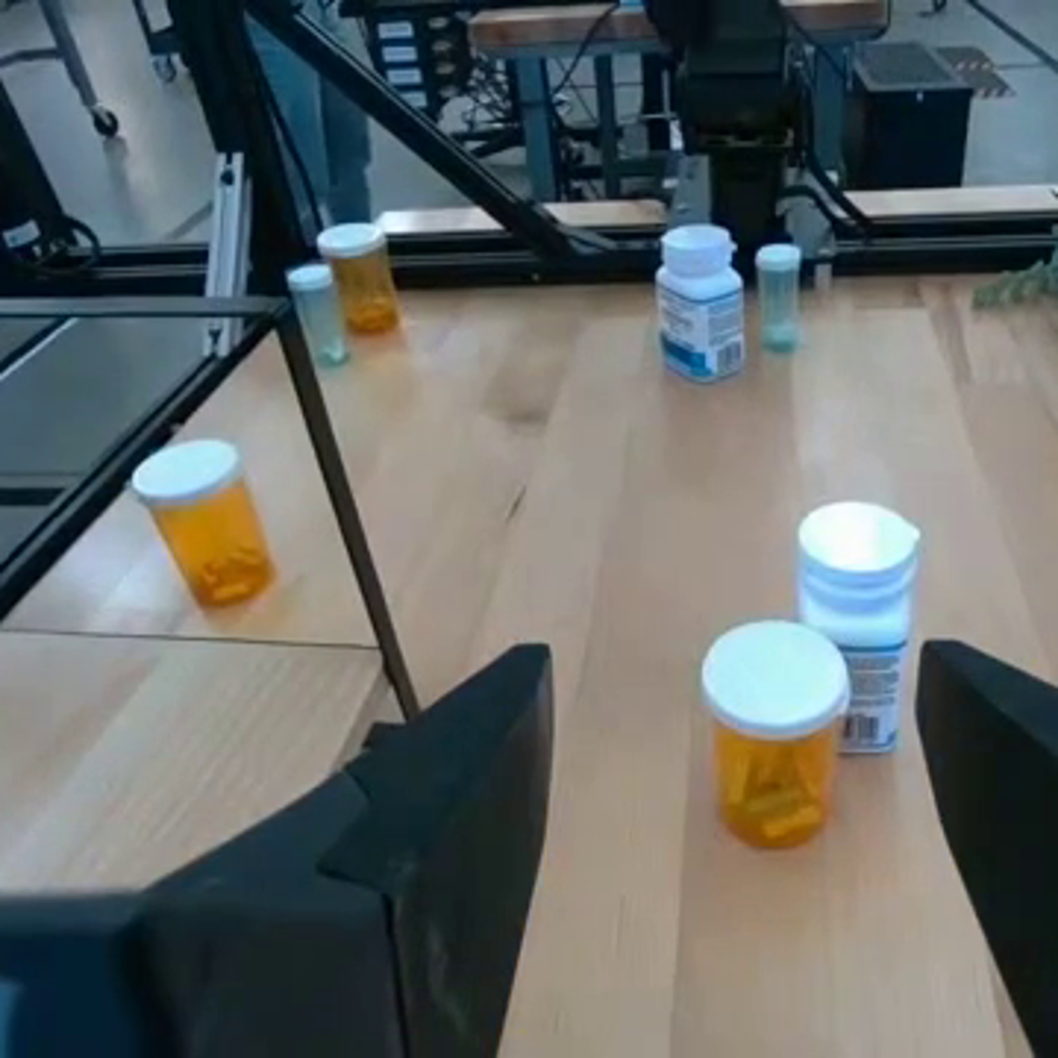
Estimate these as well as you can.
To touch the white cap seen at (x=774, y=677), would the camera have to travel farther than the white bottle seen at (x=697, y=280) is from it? no
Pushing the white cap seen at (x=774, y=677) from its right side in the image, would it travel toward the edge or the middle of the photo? the middle
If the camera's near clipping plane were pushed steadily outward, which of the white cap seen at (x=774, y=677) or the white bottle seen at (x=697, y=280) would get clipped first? the white cap
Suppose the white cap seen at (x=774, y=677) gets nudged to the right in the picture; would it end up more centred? no
